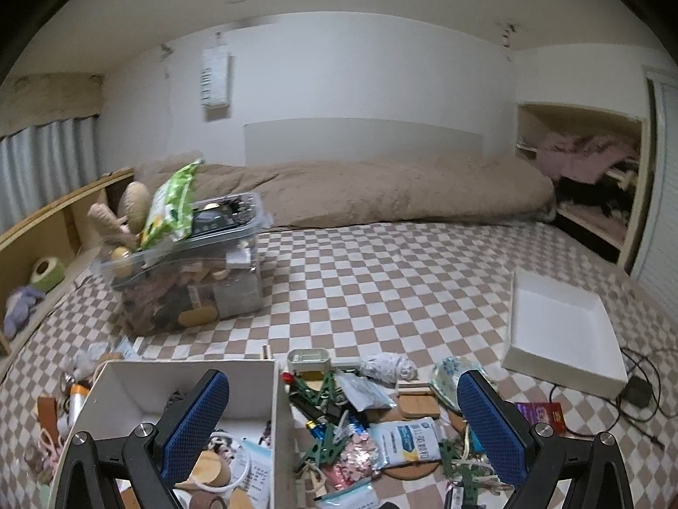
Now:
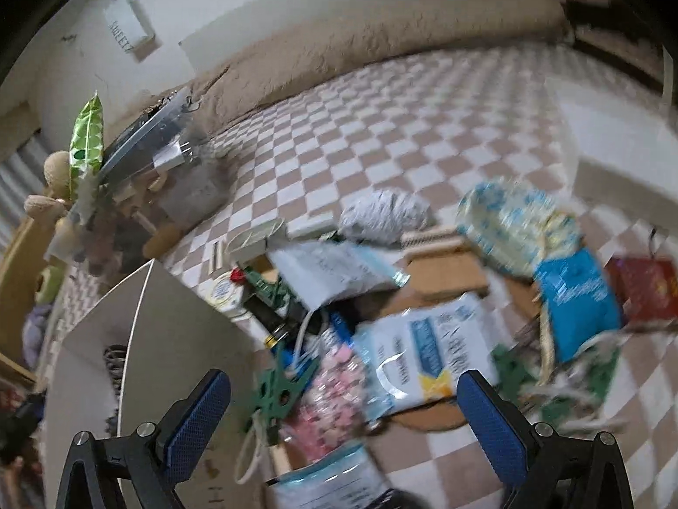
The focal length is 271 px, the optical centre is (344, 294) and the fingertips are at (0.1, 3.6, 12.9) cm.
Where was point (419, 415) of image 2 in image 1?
[400, 470]
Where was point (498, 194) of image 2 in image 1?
[455, 365]
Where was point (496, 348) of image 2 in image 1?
[441, 440]
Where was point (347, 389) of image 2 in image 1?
[367, 452]
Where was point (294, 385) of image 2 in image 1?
[336, 447]
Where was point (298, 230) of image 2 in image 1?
[336, 361]
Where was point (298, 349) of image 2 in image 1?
[338, 430]
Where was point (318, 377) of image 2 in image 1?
[348, 445]
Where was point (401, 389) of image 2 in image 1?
[393, 455]
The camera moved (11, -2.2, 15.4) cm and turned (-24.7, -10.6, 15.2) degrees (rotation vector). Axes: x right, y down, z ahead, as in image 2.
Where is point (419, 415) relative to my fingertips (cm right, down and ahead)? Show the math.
Match in image 1: (400, 470)
Lens distortion: too large to triangulate
Depth by eye ~ 15.0 cm
Right of the camera ~ 4.6 cm
Down from the camera ~ 7.4 cm
Offset = (right, down, depth) - fingertips = (4.6, 7.4, 15.0) - (0.1, 3.6, 12.9) = (4.5, 3.8, 2.1) cm
Between the fingers? no
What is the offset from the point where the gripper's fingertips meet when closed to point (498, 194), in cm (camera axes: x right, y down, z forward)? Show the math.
Match in image 1: (455, 365)
Lens distortion: too large to triangulate
Depth by eye ~ 19.4 cm
Right of the camera ~ 13.2 cm
Down from the camera ~ -8.7 cm
Offset = (right, down, depth) - fingertips = (13.2, -8.7, 19.4) - (0.1, 3.6, 12.9) = (13.1, -12.3, 6.5) cm
Between the fingers? no
